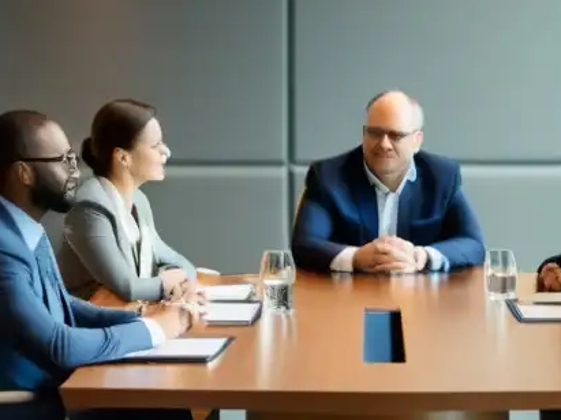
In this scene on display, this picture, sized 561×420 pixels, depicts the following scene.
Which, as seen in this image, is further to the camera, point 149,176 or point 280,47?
point 280,47

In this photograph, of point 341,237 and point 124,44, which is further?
point 124,44

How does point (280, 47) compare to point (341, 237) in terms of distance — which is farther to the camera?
point (280, 47)

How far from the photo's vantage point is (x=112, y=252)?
16.4ft

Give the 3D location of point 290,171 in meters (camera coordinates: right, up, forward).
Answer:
(0.05, 0.19, 8.94)

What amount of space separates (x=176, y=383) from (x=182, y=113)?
5.51 meters

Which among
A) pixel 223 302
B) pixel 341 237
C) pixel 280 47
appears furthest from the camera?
pixel 280 47

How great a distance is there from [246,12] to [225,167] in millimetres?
759

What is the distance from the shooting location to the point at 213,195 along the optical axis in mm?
8962

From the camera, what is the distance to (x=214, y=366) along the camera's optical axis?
12.2 ft

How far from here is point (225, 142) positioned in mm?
8930

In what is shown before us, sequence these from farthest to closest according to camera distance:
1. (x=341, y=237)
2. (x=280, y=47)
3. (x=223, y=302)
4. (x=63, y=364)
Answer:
(x=280, y=47)
(x=341, y=237)
(x=223, y=302)
(x=63, y=364)

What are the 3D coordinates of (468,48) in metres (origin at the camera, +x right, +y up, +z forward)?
(0.92, 0.79, 8.83)

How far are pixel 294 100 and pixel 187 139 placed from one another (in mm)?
556

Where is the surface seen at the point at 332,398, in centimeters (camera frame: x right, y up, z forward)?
(10, -35, 339)

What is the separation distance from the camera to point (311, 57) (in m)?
8.88

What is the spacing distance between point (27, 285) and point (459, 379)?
100 cm

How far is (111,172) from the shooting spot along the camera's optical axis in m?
5.16

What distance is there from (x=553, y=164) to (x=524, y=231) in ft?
1.18

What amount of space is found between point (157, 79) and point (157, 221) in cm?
70

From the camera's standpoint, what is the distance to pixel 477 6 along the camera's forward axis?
881 centimetres

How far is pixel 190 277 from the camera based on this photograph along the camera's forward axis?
5.08 metres

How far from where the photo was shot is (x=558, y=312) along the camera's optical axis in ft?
14.7
